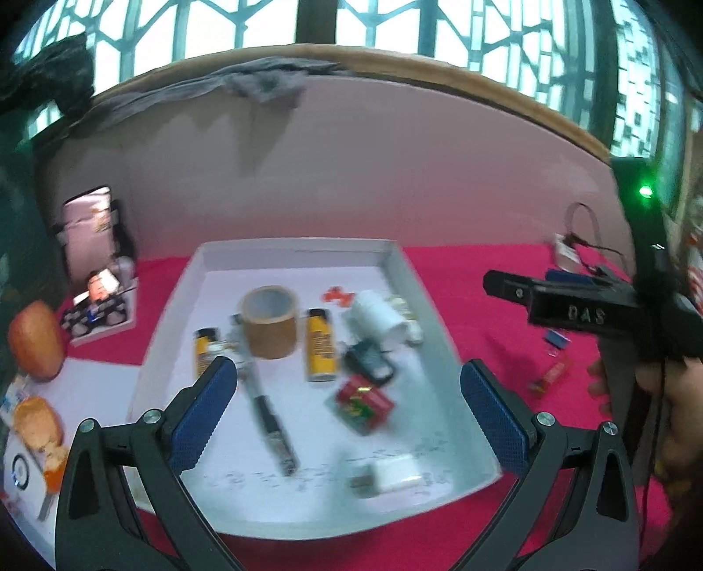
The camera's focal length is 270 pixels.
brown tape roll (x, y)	(269, 321)
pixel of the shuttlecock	not in this picture
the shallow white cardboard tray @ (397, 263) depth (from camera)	13.0 in
